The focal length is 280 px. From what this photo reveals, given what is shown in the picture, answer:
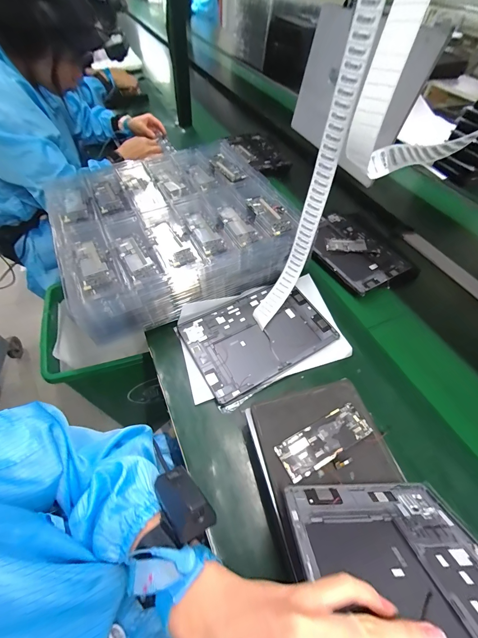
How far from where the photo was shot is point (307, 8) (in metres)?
1.40

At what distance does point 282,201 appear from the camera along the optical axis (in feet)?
1.86

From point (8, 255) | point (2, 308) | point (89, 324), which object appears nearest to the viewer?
point (89, 324)

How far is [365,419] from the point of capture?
0.36 m

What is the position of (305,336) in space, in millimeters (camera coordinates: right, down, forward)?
(123, 33, 510)

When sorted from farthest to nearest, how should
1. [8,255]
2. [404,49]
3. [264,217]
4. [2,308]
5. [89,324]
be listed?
[2,308] → [8,255] → [264,217] → [89,324] → [404,49]

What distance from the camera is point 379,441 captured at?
35.4 cm

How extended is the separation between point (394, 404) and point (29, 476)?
49.9 centimetres

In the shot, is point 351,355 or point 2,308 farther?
point 2,308

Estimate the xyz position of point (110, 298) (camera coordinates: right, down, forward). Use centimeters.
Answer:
(-19.6, -3.1, 42.2)

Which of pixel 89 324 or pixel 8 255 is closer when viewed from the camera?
pixel 89 324

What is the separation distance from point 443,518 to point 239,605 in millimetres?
225

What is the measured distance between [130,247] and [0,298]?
1.31 metres

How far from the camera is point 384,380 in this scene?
0.48 meters

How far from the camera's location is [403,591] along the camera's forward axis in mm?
219

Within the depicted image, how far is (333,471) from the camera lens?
330 millimetres

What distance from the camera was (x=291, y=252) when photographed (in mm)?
509

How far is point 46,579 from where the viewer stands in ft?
0.69

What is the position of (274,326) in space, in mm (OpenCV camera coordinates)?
(66, 15, 518)

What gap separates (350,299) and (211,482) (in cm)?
43.3

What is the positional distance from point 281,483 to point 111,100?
4.485 feet

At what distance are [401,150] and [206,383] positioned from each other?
1.386 feet

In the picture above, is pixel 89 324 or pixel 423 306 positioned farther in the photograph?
pixel 423 306
